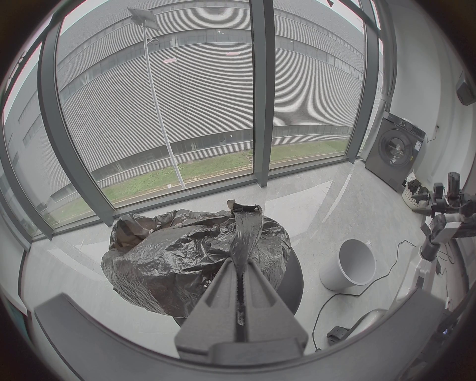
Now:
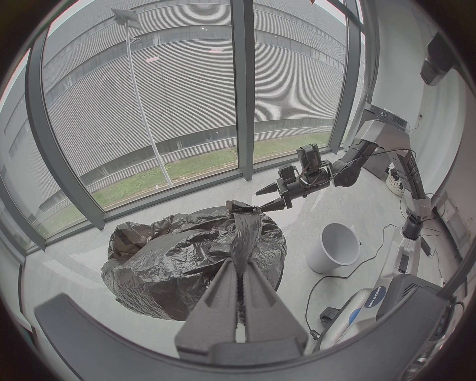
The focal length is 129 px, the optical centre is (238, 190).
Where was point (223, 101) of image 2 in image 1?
[239, 105]
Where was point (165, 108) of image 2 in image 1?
[181, 108]
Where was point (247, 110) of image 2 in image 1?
[266, 114]
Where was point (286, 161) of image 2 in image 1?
[302, 168]
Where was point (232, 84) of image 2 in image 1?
[249, 88]
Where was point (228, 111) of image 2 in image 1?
[245, 114]
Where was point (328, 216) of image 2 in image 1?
[343, 229]
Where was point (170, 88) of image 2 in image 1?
[187, 88]
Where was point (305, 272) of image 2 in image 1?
[316, 288]
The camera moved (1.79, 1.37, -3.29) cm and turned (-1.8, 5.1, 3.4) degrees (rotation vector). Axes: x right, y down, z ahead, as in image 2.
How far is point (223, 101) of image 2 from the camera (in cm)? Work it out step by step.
Match in image 1: (239, 105)
Lens distortion: too large to triangulate
Estimated depth: about 77.6 cm
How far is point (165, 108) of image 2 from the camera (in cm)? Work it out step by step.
Match in image 1: (181, 108)
Lens distortion: too large to triangulate
Estimated depth: about 64.8 cm
